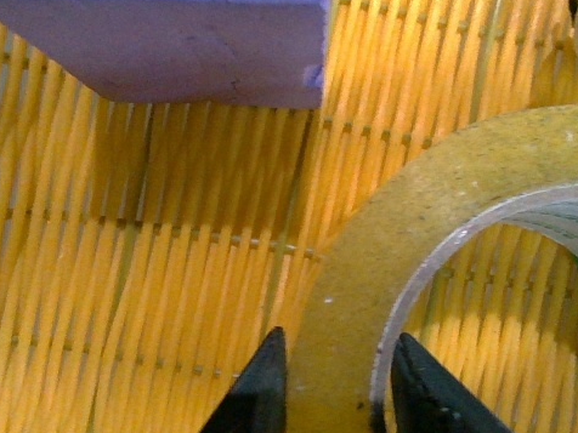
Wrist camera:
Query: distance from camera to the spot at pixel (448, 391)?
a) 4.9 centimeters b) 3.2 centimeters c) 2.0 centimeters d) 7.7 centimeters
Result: d)
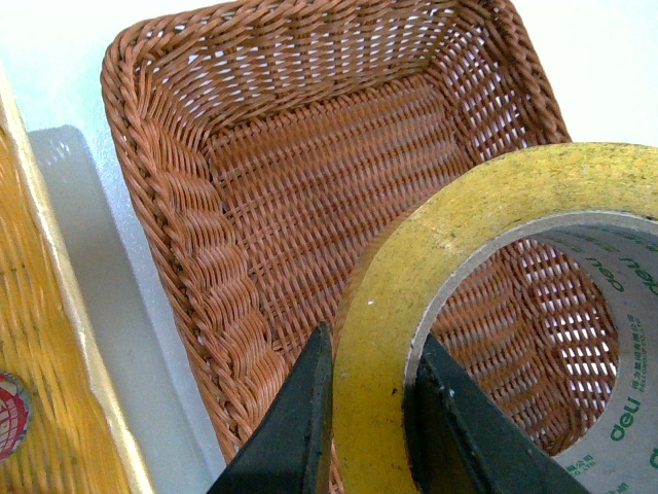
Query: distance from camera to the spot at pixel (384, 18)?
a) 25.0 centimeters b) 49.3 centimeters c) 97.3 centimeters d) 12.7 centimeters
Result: a)
